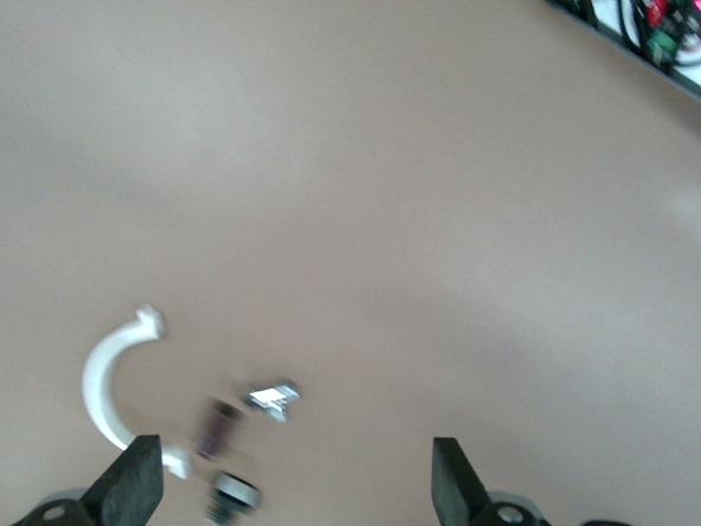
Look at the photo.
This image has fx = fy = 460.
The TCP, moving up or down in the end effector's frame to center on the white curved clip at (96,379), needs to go 3 inches down.
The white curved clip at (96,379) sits 21 inches from the camera.
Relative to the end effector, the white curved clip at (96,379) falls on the left.
